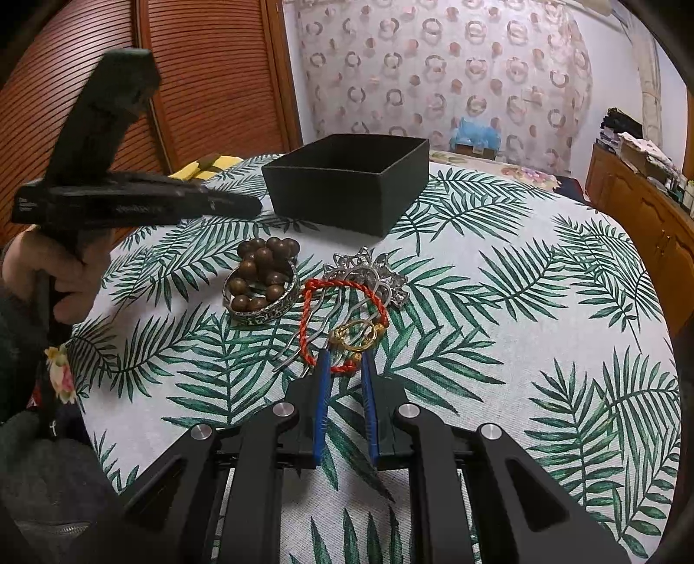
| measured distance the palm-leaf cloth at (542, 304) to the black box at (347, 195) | 6.7 inches |
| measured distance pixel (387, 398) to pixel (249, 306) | 4.4 inches |
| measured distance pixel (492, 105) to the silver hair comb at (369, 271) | 82.6 inches |
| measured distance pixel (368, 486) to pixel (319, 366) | 2.3 inches |
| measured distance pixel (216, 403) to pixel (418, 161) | 10.3 inches |
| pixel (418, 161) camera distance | 9.2 inches |
